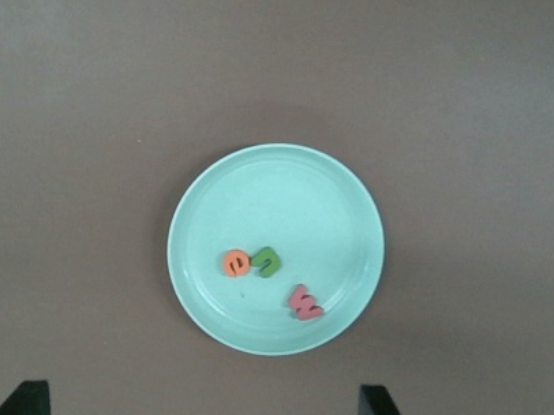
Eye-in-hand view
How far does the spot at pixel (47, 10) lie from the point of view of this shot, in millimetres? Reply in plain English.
Along the camera's viewing axis, the spot at pixel (47, 10) is 451 mm out.
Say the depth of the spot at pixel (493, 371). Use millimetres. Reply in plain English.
From the viewpoint of this photo, the spot at pixel (493, 371) is 554 mm away.
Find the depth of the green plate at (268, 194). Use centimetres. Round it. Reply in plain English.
Relative to the camera, the green plate at (268, 194) sits at a depth of 49 cm.
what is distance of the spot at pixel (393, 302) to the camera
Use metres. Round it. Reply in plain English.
The spot at pixel (393, 302) sits 0.53 m from the camera.
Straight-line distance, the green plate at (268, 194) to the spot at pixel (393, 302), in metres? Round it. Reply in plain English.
Going straight from the green plate at (268, 194) to the spot at pixel (393, 302) covers 0.17 m.
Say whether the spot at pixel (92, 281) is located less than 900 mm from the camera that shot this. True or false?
True
